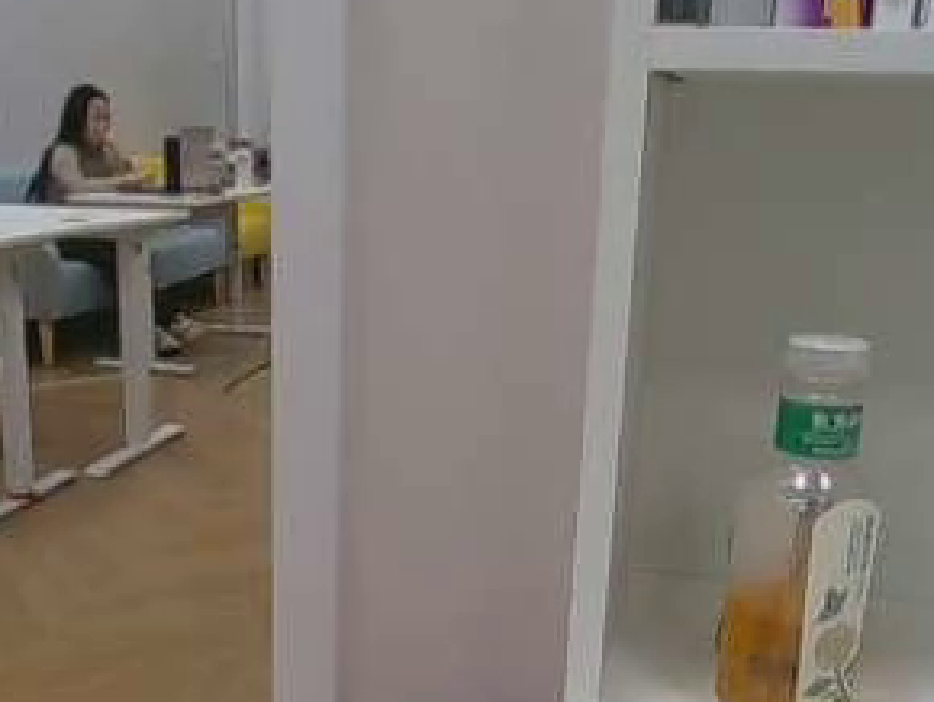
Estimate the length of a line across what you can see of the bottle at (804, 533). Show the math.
Real size ≈ 6.8 cm
Edge pixels: (737, 522), (877, 545)
Size in the image = √((877 - 737)² + (545 - 522)²) = 142 px
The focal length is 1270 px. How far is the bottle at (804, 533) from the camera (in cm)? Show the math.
Distance from the camera = focal length × real size / size in the image = 1270 × 6.8 / 142 = 60.8 cm
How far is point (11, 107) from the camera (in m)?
5.338
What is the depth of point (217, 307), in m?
6.211
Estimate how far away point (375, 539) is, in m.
0.939
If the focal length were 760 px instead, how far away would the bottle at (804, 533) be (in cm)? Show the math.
Distance from the camera = focal length × real size / size in the image = 760 × 6.8 / 142 = 36.4 cm
